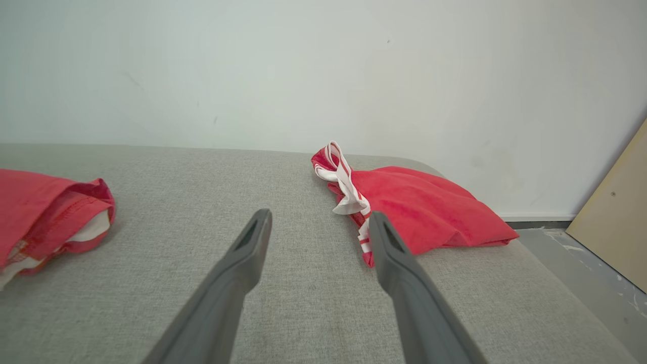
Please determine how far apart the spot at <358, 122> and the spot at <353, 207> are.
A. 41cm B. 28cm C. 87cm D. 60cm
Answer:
A. 41cm
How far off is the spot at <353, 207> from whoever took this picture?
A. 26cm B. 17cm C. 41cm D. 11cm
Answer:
A. 26cm
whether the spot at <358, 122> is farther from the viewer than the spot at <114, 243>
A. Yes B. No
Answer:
A. Yes
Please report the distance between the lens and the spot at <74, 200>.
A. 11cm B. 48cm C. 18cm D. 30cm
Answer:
C. 18cm
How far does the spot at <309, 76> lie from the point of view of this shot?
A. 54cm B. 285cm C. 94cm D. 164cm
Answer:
A. 54cm
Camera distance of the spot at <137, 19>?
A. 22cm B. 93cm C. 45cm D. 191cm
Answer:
C. 45cm
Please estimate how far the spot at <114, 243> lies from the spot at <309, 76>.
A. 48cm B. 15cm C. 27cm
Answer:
A. 48cm
